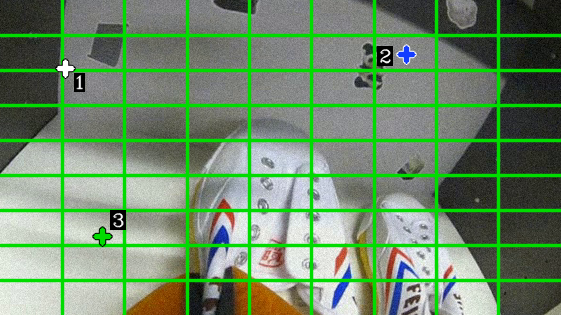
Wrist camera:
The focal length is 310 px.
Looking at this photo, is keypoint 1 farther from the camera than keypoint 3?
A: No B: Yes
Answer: B
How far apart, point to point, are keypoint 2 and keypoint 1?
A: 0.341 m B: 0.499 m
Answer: A
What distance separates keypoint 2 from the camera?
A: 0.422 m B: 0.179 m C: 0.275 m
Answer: C
